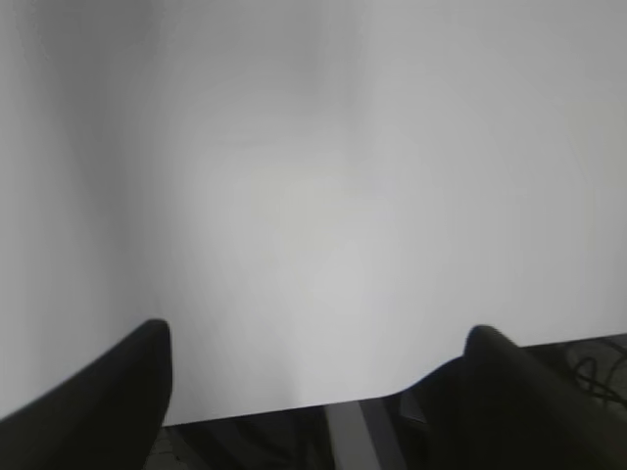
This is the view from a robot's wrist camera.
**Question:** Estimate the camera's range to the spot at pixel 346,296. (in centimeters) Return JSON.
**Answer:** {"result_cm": 30.2}

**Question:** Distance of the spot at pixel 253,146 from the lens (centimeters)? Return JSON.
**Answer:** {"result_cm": 28.1}

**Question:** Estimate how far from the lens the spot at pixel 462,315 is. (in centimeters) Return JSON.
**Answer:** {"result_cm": 30.1}

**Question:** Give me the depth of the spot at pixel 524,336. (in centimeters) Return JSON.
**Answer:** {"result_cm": 30.2}

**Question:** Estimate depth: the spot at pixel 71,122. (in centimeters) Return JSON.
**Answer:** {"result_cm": 28.4}

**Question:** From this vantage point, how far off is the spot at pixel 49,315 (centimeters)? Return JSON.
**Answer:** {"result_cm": 31.5}

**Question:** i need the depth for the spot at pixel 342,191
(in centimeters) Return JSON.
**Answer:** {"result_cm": 28.5}

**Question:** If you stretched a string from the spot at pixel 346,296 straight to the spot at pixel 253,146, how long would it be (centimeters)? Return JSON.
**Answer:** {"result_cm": 10.9}

